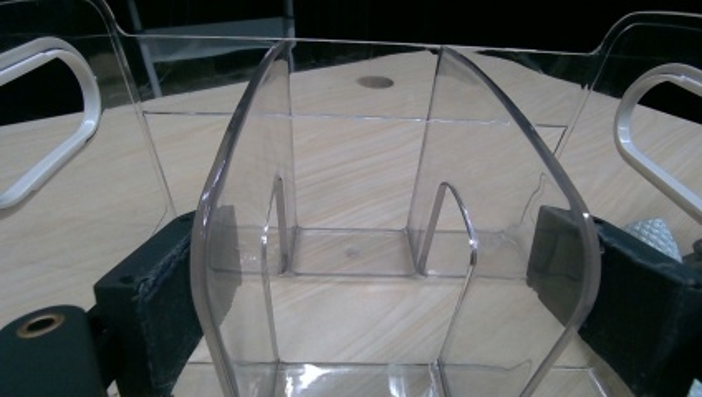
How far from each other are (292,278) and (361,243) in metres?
0.052

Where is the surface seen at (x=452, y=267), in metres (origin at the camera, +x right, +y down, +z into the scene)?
(0.063, 0.042, 0.222)

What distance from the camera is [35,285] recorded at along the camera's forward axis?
0.207m

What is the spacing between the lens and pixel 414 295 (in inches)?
8.37

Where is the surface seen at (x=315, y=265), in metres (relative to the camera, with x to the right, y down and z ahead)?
(-0.023, 0.042, 0.227)

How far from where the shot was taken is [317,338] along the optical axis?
0.189 metres

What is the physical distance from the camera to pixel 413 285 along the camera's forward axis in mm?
218

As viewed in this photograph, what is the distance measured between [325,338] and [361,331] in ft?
0.065

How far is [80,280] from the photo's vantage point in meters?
0.211

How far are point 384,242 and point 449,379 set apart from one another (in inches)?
3.87

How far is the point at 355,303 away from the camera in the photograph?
0.678 ft

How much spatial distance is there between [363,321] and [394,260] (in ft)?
0.167

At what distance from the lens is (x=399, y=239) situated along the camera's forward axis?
0.804 feet

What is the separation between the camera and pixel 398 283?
219 millimetres

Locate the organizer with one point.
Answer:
(365,166)
